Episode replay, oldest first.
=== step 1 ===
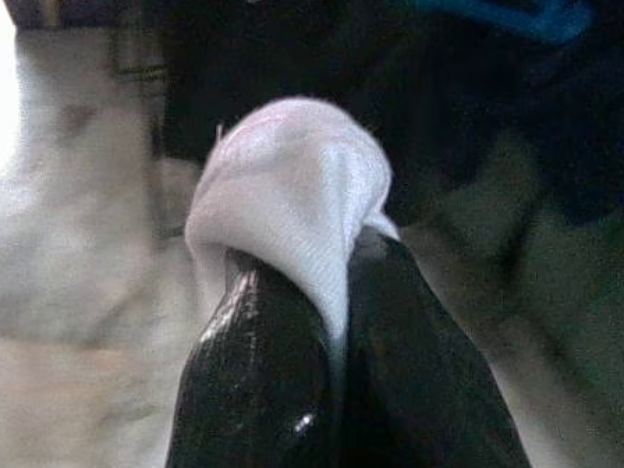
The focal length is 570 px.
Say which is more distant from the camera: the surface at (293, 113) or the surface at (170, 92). the surface at (170, 92)
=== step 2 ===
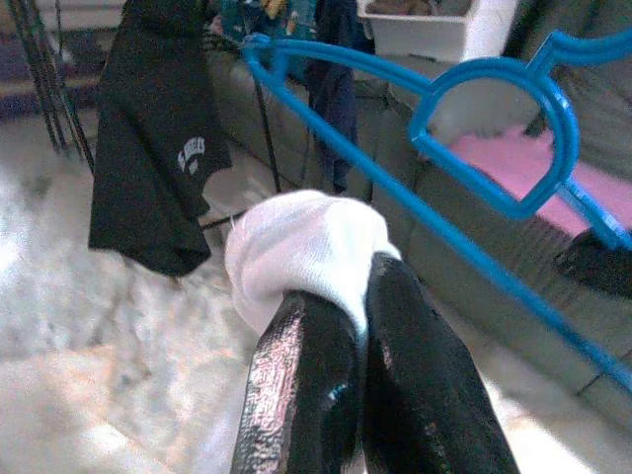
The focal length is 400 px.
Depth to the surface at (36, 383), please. 0.863 metres
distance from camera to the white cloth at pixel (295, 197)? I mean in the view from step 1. 0.073 metres
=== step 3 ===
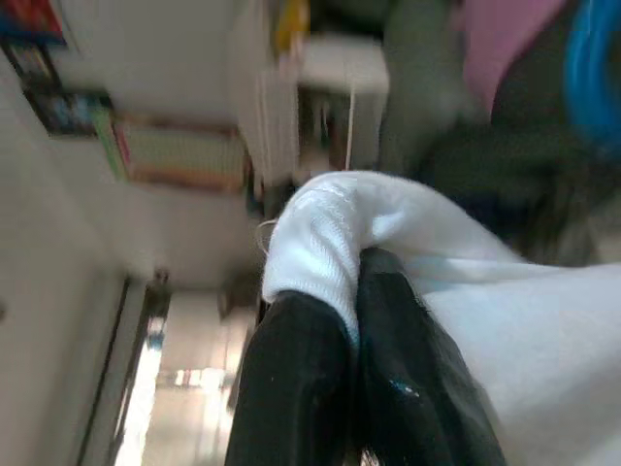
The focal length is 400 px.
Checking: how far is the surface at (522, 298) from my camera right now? 0.090 metres
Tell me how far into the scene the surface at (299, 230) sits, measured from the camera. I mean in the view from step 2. 0.083 metres
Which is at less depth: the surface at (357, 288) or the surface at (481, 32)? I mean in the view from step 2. the surface at (357, 288)
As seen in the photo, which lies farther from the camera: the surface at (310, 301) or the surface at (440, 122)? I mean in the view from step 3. the surface at (440, 122)
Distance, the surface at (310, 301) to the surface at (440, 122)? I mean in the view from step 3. 0.925 metres
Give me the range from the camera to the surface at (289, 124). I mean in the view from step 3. 1.176 metres
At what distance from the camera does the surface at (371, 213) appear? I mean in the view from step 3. 0.097 metres
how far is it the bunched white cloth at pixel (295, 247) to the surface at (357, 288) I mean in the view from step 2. 0.016 metres
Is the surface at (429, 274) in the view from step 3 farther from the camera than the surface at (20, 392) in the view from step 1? no
